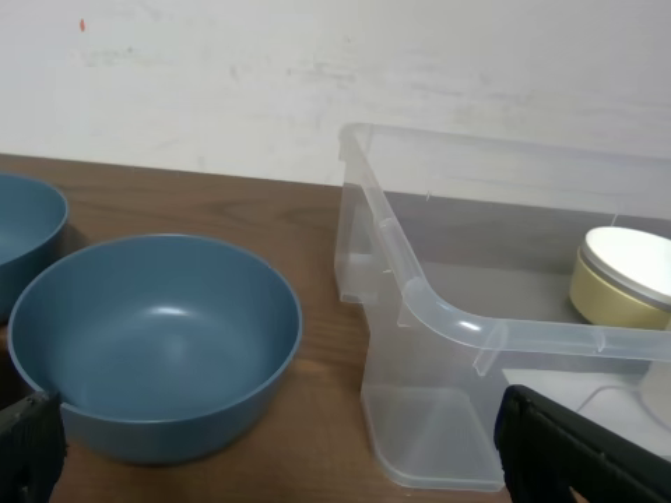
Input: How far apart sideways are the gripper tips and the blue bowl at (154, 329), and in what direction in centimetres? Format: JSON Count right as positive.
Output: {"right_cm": -8.9}
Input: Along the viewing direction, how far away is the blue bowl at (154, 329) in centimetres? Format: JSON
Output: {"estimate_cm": 34.2}
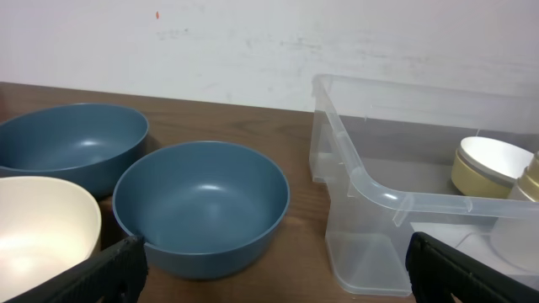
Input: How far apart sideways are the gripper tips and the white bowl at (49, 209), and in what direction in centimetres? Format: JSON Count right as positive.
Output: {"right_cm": -21.0}
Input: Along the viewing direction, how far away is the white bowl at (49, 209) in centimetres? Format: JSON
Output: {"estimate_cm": 25.6}
